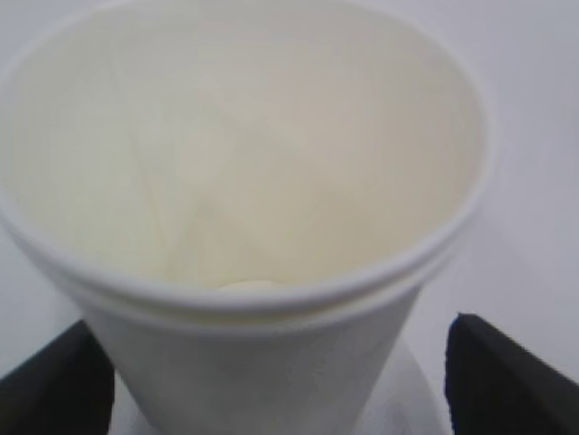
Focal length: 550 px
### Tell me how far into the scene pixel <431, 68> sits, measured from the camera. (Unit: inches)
9.9

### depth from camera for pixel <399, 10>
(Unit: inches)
11.1

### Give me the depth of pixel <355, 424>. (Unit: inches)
5.3

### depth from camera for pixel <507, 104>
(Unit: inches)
9.2

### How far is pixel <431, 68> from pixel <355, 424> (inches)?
6.7

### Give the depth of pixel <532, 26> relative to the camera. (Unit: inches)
11.0

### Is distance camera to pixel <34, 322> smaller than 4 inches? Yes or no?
No.

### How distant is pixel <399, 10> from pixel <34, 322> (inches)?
8.9

